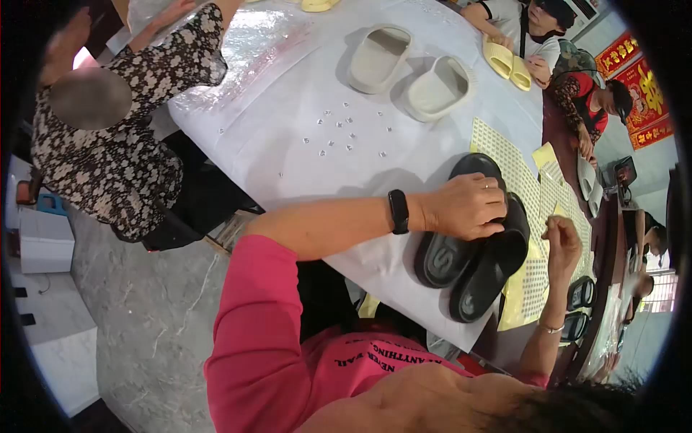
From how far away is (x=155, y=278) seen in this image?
0.977 metres

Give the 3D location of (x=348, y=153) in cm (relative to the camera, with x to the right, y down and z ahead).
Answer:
(0.3, -10.3, 33.7)

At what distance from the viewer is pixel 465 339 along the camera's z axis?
32.5 centimetres

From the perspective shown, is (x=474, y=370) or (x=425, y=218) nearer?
(x=425, y=218)

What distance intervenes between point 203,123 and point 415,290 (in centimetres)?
46.2

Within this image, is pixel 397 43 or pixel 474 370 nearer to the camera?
pixel 474 370

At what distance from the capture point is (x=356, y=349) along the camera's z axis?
0.240 meters

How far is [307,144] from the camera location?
33.1 centimetres

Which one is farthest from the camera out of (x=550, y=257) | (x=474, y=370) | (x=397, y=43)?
(x=397, y=43)

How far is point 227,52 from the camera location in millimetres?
319

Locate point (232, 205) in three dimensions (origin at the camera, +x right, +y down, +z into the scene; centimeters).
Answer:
(-30.8, -3.8, 54.5)

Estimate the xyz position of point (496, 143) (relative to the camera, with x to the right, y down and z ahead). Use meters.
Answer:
(0.338, -0.170, 0.396)

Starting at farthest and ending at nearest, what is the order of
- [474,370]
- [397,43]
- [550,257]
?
[397,43] > [474,370] > [550,257]

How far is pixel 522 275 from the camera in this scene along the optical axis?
35.3 cm

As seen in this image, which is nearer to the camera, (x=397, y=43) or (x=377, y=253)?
(x=377, y=253)

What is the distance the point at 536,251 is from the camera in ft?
1.231

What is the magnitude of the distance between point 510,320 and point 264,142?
58.2 cm

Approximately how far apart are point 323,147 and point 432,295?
0.294m

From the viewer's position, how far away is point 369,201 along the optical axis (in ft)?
0.870

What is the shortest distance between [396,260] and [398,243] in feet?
0.083

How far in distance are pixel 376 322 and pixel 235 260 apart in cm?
35.5

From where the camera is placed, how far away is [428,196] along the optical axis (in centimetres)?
27.1

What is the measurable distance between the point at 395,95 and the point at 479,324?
18.34 inches
